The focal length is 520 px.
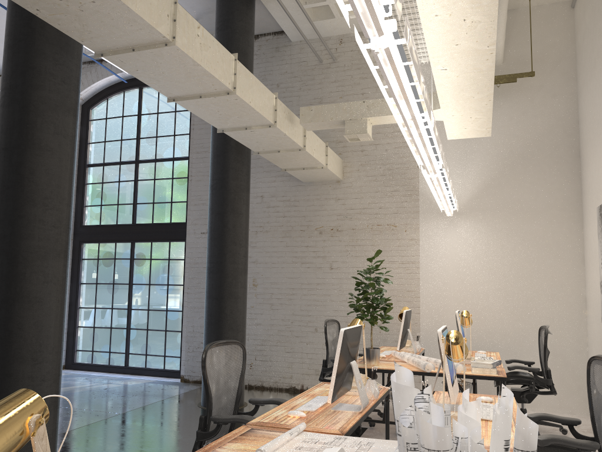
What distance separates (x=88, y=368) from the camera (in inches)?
351

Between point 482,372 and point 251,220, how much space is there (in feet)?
14.4

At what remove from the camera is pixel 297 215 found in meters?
7.67

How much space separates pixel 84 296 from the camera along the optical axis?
9.16m

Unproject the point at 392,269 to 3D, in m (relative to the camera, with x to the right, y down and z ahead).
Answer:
(1.25, 0.48, 7.13)

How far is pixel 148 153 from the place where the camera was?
905 centimetres

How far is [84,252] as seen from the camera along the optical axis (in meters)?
9.26

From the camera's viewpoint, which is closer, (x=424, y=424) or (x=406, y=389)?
(x=424, y=424)

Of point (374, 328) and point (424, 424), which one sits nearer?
point (424, 424)

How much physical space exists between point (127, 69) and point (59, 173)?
0.90 meters

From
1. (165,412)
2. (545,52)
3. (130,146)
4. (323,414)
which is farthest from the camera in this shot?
(130,146)

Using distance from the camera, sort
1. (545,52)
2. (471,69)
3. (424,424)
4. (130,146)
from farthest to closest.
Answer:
(130,146) > (545,52) > (471,69) > (424,424)

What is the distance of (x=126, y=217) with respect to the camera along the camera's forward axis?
29.7 ft

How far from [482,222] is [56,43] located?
5.29 m

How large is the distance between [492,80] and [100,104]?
297 inches

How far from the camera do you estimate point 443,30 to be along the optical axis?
3352 mm

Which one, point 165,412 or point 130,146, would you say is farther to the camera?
point 130,146

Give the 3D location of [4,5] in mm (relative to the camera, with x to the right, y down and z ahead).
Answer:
(-4246, -3282, 7477)

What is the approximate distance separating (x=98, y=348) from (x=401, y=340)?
5.78 meters

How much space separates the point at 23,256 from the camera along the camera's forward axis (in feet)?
11.5

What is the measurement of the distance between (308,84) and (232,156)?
206 centimetres

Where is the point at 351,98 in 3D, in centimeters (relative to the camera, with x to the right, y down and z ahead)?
(73, -197, 759)

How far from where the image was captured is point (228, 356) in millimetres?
3529
